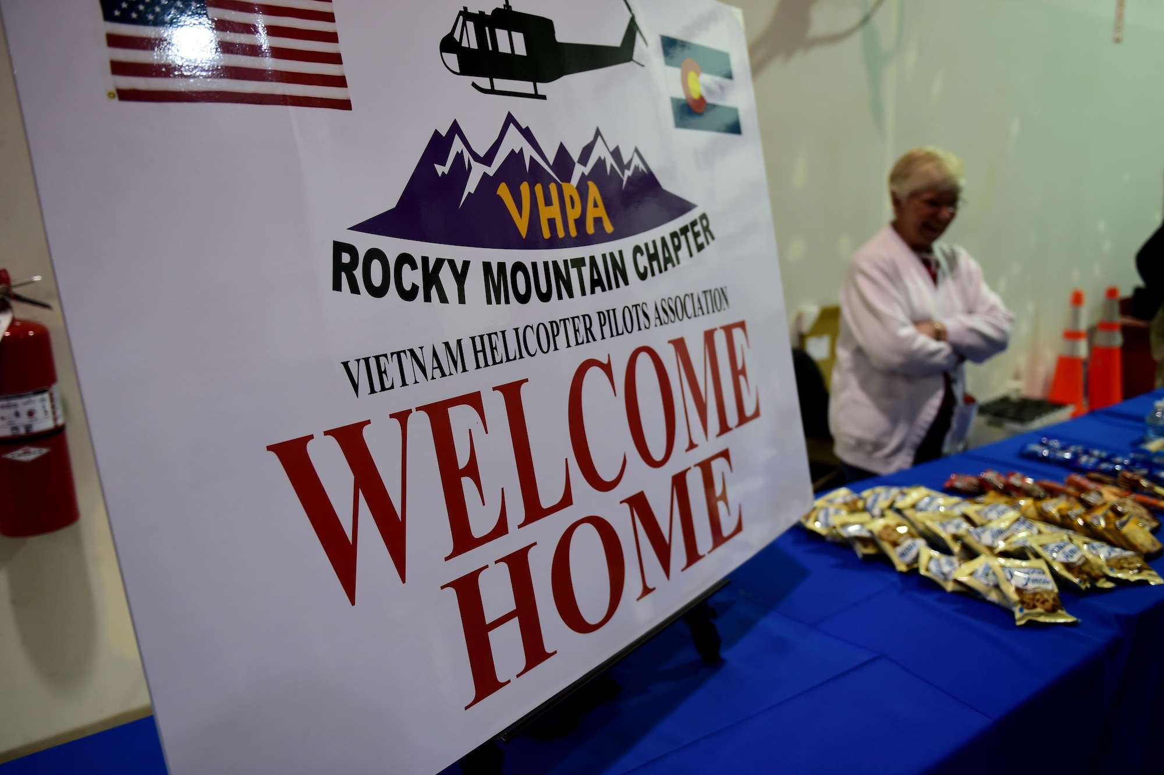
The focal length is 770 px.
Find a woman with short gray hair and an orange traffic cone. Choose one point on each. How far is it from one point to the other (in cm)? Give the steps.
Woman with short gray hair: pixel (910, 327), depth ≈ 189.3 cm
Orange traffic cone: pixel (1071, 360), depth ≈ 358.9 cm
Gap in the image plane ≈ 148.1 cm
Depth gap = 358.9 - 189.3 = 169.6 cm
Total distance = sqrt(gap in the image plane^2 + depth gap^2) = sqrt(148.1^2 + 169.6^2) = 225.2 cm
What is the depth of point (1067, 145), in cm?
374.6
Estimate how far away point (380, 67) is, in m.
0.792
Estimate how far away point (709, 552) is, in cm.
107.9
